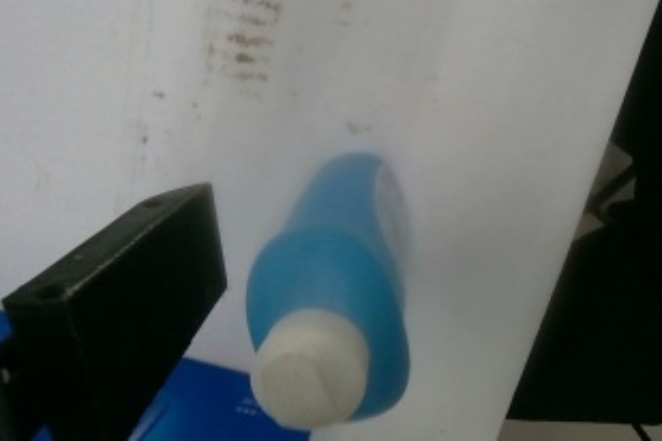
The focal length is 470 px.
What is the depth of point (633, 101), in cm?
43.8
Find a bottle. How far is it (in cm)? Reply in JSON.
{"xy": [324, 285], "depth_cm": 14.5}
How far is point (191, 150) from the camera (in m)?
0.305
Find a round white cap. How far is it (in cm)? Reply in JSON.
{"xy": [309, 367], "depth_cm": 11.9}
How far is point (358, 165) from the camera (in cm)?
27.8
